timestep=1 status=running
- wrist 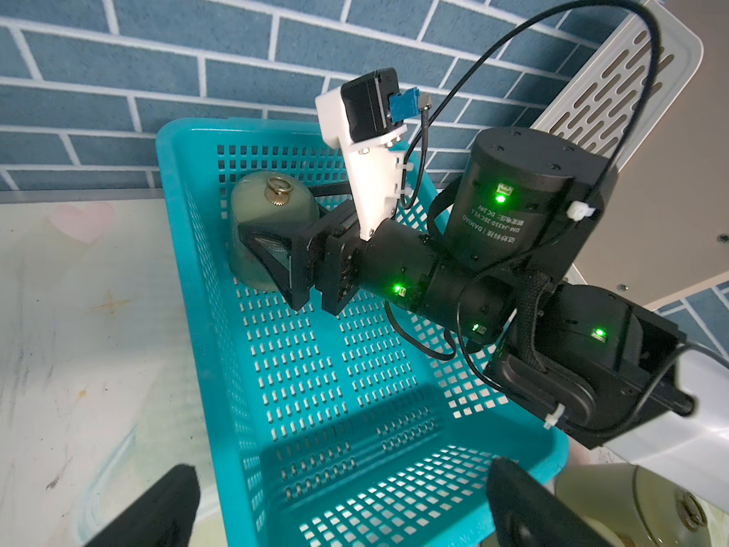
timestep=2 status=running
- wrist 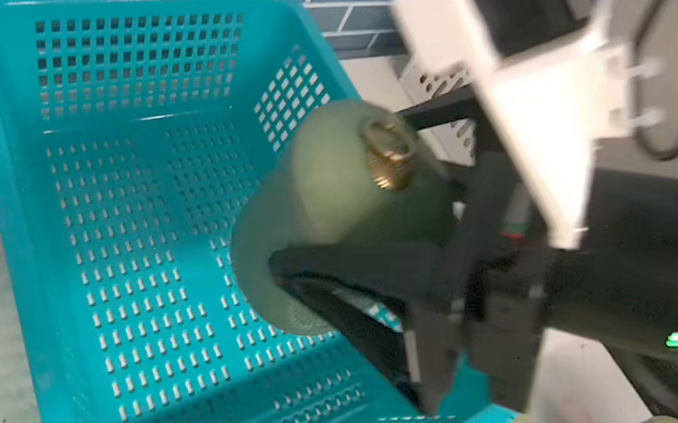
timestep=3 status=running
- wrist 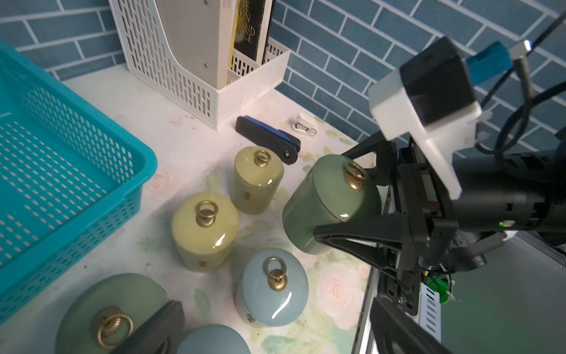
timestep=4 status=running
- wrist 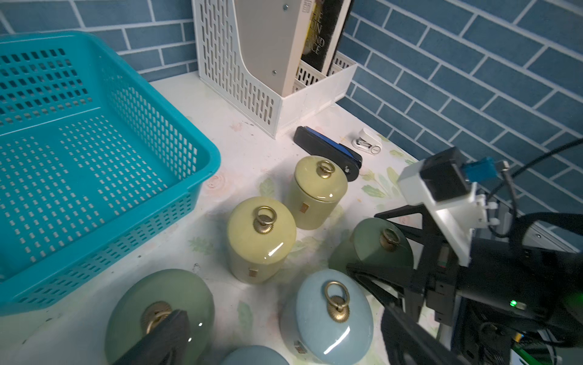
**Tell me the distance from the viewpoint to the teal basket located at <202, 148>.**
Roughly 256 mm

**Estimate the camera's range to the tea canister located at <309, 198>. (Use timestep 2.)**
Roughly 204 mm

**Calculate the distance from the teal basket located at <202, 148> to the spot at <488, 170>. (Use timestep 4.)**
Roughly 281 mm

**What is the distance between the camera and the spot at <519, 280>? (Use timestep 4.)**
Roughly 168 mm

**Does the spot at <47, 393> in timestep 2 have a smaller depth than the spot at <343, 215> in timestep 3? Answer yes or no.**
No

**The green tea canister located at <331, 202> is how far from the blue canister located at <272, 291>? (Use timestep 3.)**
Roughly 113 mm

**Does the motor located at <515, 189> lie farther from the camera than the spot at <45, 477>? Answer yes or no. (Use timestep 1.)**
No

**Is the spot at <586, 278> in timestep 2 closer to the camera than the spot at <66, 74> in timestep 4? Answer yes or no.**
Yes

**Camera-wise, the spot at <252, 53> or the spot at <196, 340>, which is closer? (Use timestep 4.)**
The spot at <196, 340>

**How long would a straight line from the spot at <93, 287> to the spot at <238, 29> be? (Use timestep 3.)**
Roughly 521 mm

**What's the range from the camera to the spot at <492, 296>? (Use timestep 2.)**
Roughly 152 mm

